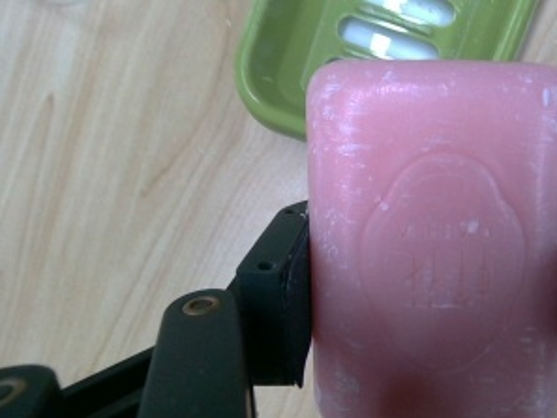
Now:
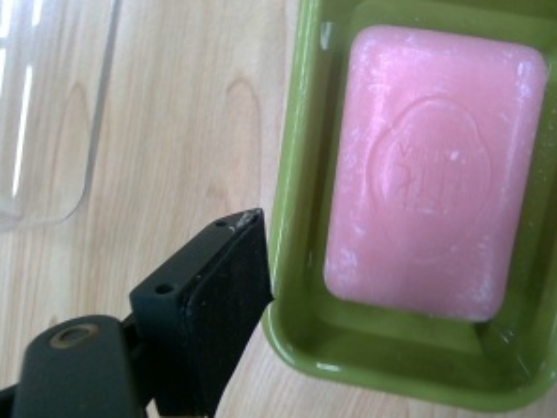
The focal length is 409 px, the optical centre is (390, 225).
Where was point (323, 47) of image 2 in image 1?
moved
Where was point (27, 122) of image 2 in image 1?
out of view
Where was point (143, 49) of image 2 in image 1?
out of view
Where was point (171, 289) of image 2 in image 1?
on the gripper
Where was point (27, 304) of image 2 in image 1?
[30, 76]
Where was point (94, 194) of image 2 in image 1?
out of view
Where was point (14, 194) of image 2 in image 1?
out of view
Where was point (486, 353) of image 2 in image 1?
hidden
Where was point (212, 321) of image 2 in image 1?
on the gripper
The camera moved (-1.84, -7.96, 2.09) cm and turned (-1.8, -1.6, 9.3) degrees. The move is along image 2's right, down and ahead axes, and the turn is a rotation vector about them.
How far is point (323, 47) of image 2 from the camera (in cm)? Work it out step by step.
Same point in image 1: it moved, so can't triangulate
Depth by eye ≈ 11.2 cm
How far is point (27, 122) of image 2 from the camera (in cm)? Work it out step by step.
Same point in image 1: out of view, so can't triangulate
Depth by eye ≈ 15.3 cm
